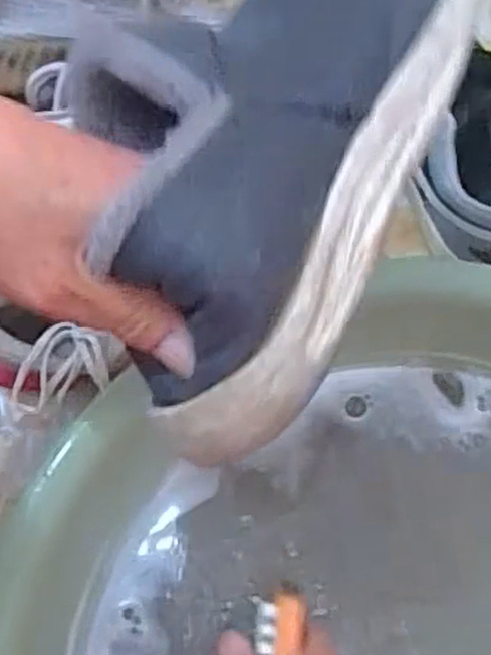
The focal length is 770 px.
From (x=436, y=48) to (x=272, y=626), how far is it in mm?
314

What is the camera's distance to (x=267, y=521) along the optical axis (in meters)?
0.475

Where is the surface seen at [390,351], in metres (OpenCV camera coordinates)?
(0.091, 0.015, 0.484)

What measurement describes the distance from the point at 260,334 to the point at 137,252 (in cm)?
4.7

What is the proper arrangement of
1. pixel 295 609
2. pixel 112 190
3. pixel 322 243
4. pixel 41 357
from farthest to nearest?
pixel 41 357 → pixel 295 609 → pixel 322 243 → pixel 112 190

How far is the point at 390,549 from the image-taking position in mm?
465

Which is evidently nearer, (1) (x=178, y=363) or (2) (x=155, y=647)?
(1) (x=178, y=363)

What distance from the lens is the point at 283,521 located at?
47.5cm

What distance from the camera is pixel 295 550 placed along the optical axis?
0.469 meters

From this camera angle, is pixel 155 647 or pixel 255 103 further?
pixel 155 647

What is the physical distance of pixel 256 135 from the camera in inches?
10.41

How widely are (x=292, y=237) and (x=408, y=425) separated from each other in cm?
25.4

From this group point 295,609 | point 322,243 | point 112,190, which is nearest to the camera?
point 112,190

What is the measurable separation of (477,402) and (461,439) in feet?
0.086

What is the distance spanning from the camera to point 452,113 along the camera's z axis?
0.543 metres

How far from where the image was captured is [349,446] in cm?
48.6

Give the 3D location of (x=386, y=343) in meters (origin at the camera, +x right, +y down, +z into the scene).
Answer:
(0.088, 0.010, 0.477)

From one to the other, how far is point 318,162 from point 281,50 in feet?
0.153

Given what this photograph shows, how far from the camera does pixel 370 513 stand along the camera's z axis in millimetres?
473

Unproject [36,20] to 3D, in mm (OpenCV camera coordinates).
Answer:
(-154, -227, 576)

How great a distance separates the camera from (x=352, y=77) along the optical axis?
286 millimetres

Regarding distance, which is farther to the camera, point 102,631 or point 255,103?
point 102,631

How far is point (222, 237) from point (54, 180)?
0.055m
